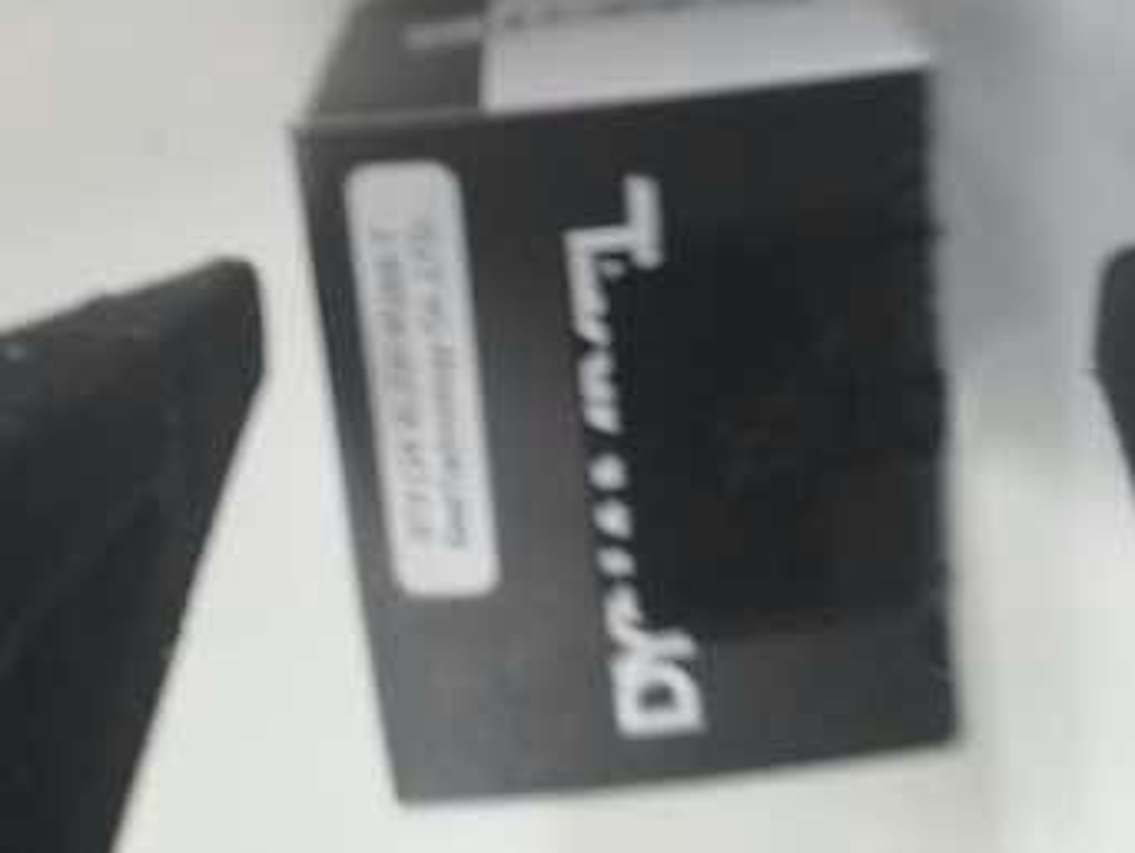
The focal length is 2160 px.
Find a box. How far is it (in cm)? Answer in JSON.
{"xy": [618, 220], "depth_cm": 15.9}
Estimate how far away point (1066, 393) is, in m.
0.223
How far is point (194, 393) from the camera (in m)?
0.137
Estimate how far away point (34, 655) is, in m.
0.126
